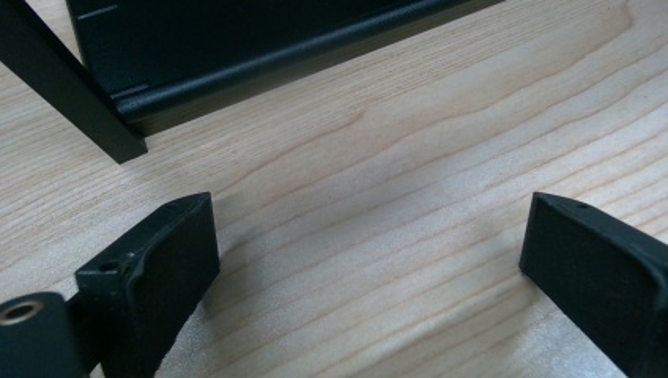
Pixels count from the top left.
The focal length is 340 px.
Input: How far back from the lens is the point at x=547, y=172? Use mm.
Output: ~92 millimetres
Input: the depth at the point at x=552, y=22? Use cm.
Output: ~11.2 centimetres
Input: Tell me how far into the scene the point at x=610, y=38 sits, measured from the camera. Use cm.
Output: ~10.9 centimetres
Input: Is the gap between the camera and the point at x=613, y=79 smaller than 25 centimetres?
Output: yes
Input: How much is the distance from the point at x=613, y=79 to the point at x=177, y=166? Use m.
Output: ~0.131 metres
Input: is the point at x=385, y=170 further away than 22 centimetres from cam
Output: no
